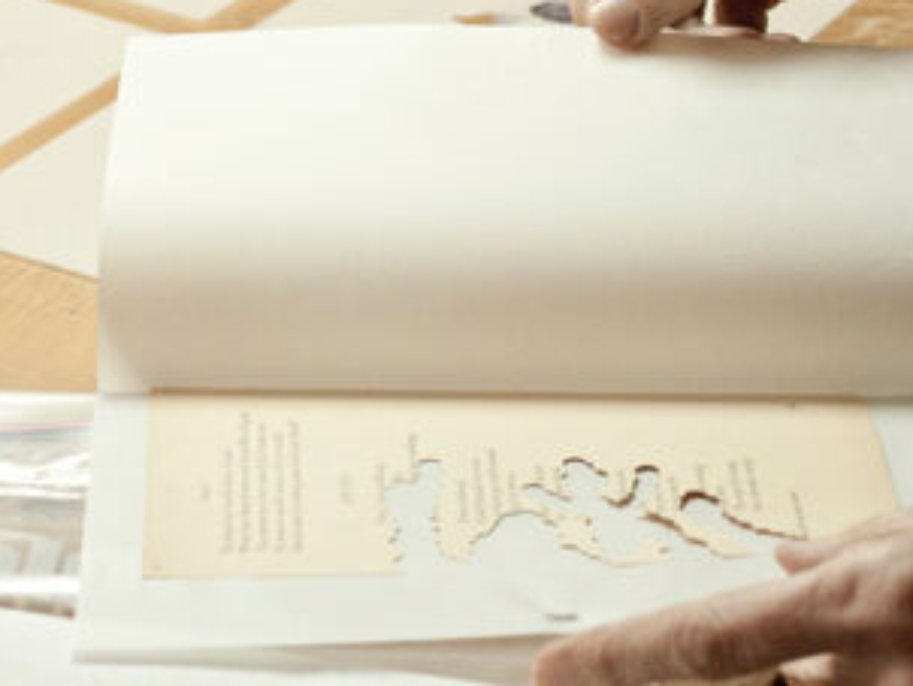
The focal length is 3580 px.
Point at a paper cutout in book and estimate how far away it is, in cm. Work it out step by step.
Location: (494, 478)
Opposite edges: (149, 485), (887, 472)
Size in the image = sqrt((887 - 149)^2 + (485 - 472)^2) = 738 px
Actual size: about 19.7 cm
Distance from the camera = focal length * actual size / size in the image = 3580 * 19.7 / 738 = 95.6 cm
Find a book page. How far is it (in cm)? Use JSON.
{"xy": [454, 512], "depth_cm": 93.9}
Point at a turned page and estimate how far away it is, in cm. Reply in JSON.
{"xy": [518, 216], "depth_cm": 97.2}
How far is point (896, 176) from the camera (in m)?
0.996
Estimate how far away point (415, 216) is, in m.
0.970
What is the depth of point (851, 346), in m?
0.982
